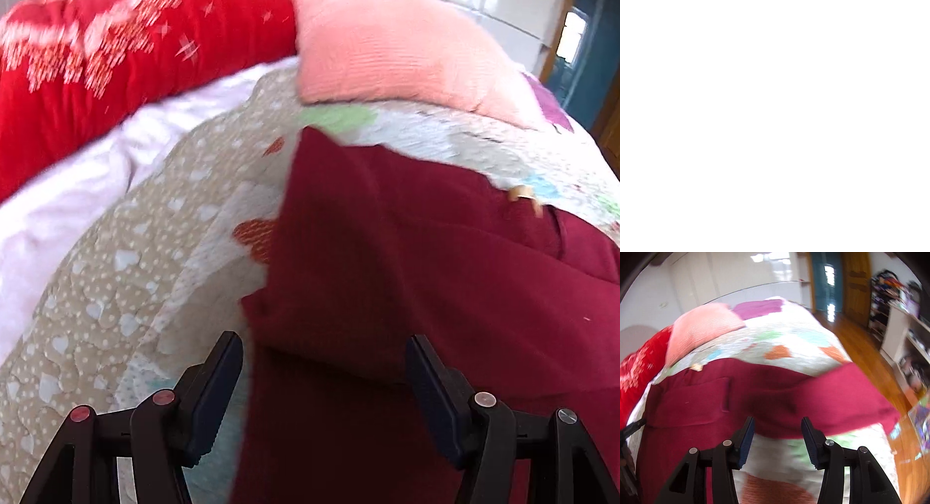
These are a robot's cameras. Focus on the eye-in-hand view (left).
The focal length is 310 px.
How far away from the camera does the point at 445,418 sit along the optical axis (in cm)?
7.0

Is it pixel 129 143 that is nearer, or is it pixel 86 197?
pixel 86 197

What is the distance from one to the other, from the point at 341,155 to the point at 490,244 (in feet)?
0.393

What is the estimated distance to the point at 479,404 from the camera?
0.221 ft

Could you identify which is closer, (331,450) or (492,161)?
(331,450)

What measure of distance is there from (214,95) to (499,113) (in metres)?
0.424

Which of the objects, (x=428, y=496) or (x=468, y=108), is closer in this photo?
(x=428, y=496)

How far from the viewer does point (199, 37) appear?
0.312 m

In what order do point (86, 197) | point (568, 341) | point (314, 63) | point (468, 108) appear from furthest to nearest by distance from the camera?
point (468, 108) → point (314, 63) → point (86, 197) → point (568, 341)

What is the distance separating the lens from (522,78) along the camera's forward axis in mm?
348

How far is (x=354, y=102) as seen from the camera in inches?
13.40

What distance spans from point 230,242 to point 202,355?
0.079 m

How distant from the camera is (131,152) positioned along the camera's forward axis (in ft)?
0.859

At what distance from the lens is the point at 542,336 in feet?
0.467

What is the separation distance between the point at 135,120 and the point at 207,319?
29.1 cm

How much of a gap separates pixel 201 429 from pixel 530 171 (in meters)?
0.396

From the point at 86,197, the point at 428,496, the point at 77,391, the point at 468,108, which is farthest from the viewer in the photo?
the point at 468,108

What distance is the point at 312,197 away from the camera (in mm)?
176

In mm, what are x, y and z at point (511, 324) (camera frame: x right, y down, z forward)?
(118, 41, 147)

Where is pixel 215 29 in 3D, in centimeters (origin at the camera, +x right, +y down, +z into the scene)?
(-13.3, -30.7, 32.6)

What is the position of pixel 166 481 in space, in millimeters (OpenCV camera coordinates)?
(-30, 47, 45)

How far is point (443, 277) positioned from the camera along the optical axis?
166 millimetres

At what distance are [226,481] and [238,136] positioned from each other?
27.9 cm
